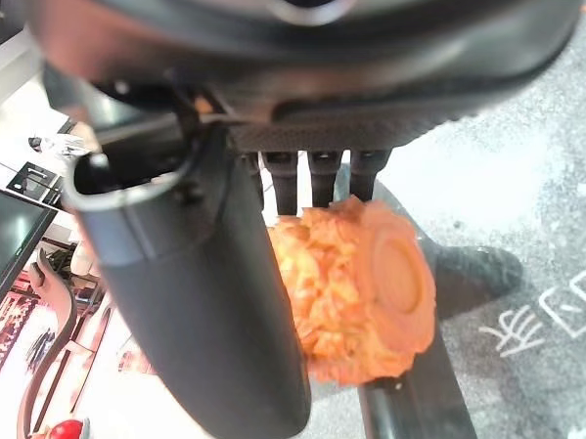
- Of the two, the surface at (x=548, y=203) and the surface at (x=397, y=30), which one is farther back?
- The surface at (x=548, y=203)
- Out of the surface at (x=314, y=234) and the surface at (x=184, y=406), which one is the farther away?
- The surface at (x=314, y=234)
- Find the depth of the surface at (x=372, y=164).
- 0.119 m
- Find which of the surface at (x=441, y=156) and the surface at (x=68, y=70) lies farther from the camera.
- The surface at (x=441, y=156)
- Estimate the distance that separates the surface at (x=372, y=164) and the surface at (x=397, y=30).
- 0.079 m
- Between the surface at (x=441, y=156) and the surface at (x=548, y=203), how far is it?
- 0.066 m
